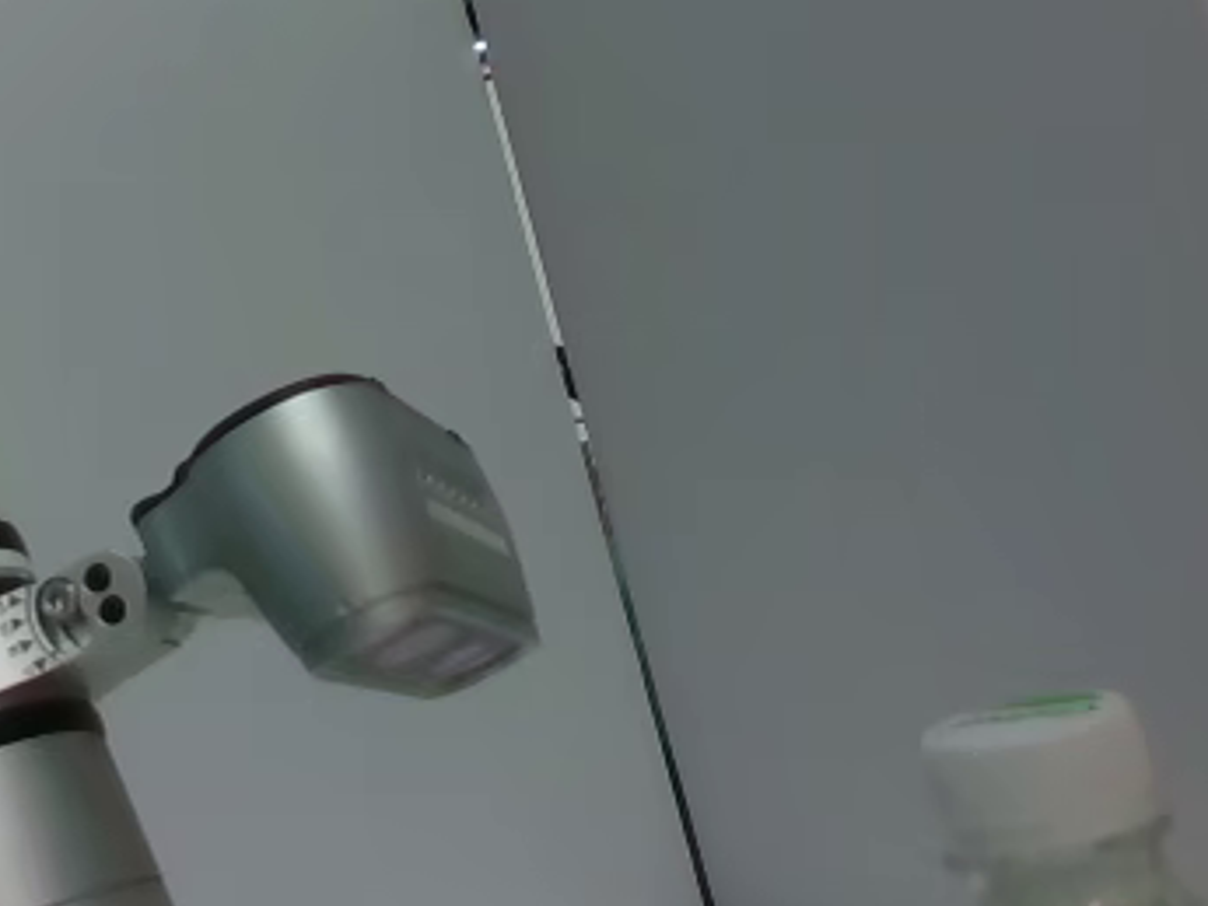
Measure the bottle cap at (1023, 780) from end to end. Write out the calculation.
Actual size ≈ 3.1 cm
Edge pixels: (934, 803), (1145, 750)
Size in the image = √((1145 − 934)² + (803 − 750)²) = 218 px
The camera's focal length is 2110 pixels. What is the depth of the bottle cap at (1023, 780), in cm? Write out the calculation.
Depth = focal length × actual size / size in the image = 2110 × 3.1 / 218 = 30.0 cm
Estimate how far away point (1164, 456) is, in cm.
64.4
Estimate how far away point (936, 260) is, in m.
0.718
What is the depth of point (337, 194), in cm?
92.7
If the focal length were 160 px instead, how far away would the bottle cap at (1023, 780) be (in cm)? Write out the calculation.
Depth = focal length × actual size / size in the image = 160 × 3.1 / 218 = 2.3 cm
